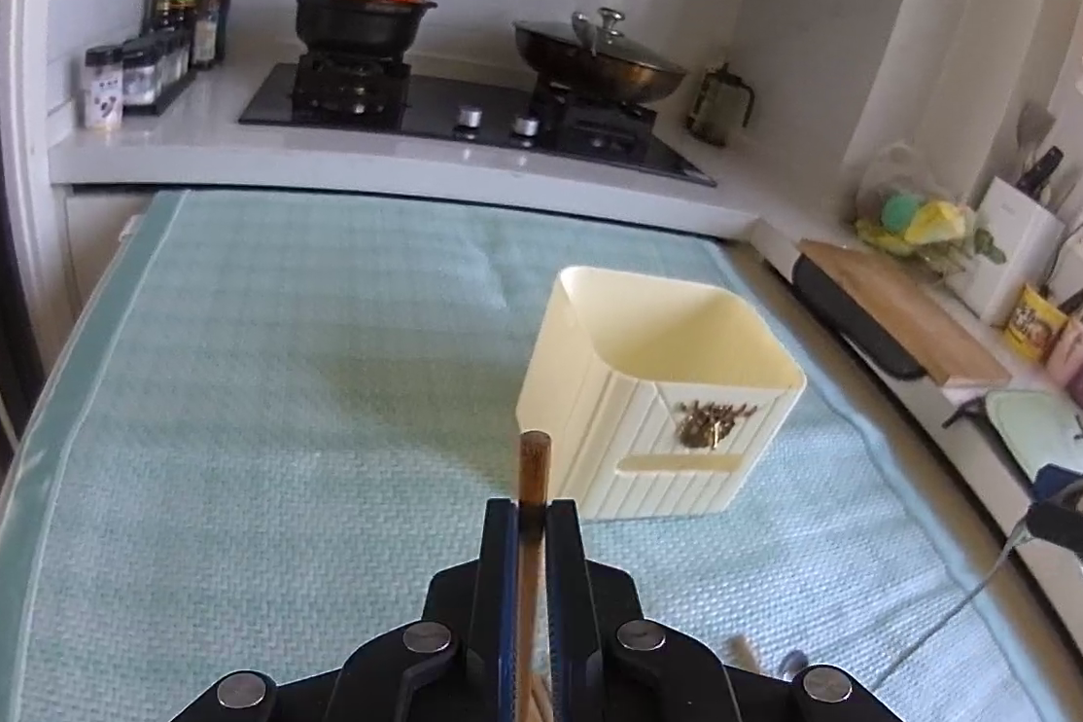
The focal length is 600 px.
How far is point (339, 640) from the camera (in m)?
0.285
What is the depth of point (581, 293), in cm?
42.1
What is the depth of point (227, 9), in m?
0.903
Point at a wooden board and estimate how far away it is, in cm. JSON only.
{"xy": [954, 359], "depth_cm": 59.9}
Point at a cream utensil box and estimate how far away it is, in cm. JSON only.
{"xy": [662, 385], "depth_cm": 32.8}
